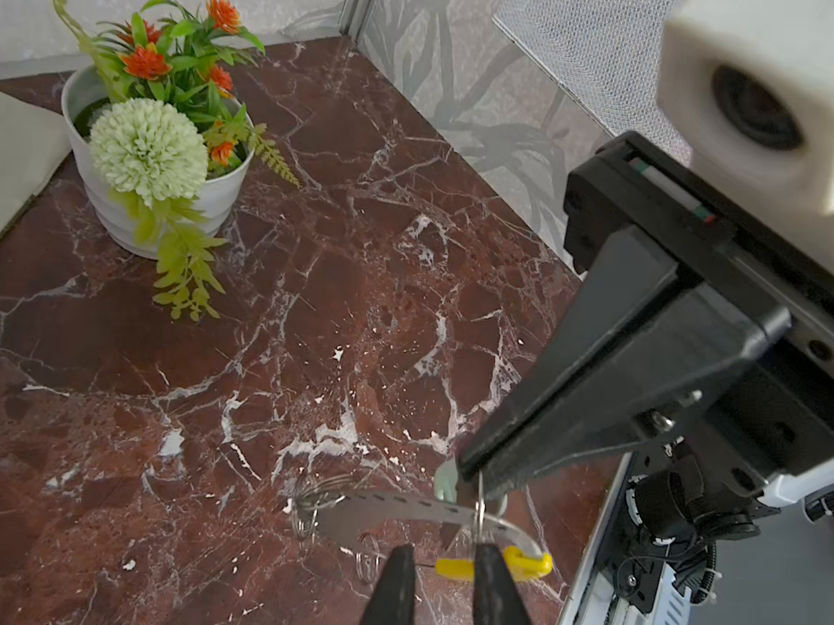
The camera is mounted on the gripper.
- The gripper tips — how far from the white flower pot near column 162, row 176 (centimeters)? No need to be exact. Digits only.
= 30
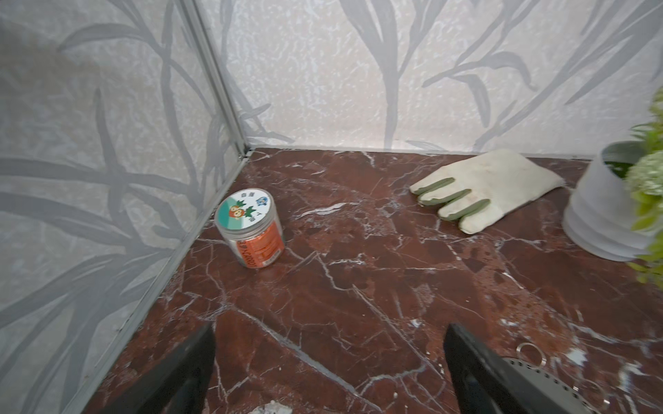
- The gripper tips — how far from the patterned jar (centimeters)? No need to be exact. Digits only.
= 24
